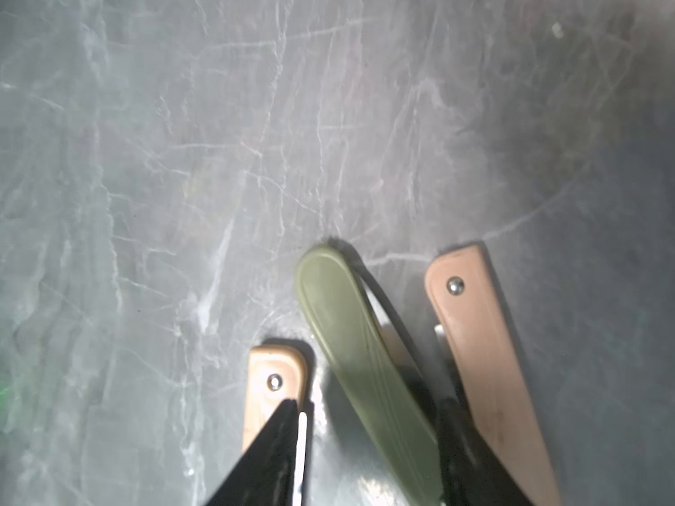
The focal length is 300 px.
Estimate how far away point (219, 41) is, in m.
0.13
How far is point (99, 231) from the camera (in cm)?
13.4
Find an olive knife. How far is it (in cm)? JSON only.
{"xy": [357, 345], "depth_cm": 10.6}
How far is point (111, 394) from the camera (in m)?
0.13
